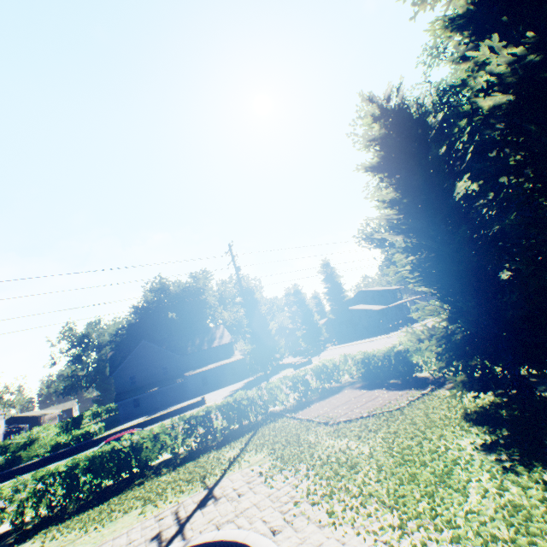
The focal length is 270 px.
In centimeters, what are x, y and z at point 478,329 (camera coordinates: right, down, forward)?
(600, 164, 802)

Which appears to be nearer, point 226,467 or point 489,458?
point 489,458

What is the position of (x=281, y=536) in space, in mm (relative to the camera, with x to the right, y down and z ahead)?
(176, 5683, 5914)

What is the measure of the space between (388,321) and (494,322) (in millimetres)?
53986

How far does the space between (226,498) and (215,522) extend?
3.62 ft

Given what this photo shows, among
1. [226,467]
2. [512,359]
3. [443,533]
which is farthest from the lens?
[226,467]

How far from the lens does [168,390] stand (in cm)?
4616

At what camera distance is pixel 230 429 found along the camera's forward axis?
1483 centimetres

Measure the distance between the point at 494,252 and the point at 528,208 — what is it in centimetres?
1782

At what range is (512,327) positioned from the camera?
26.8 feet

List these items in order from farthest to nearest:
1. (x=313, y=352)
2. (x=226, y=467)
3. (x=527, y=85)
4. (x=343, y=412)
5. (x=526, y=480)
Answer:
1. (x=313, y=352)
2. (x=343, y=412)
3. (x=226, y=467)
4. (x=527, y=85)
5. (x=526, y=480)

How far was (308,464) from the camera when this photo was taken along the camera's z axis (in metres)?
8.79

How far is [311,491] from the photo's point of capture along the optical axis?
23.5ft

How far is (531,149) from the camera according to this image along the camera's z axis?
719 cm

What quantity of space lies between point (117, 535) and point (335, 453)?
6.97m

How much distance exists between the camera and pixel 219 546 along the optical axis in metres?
6.44

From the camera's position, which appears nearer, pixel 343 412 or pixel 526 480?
pixel 526 480

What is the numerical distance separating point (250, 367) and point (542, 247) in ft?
168

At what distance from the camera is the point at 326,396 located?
1691 centimetres

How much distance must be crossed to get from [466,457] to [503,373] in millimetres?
3273

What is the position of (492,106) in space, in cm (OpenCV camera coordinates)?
(602, -459, 751)

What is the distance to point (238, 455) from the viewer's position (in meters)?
11.5

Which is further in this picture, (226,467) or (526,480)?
(226,467)
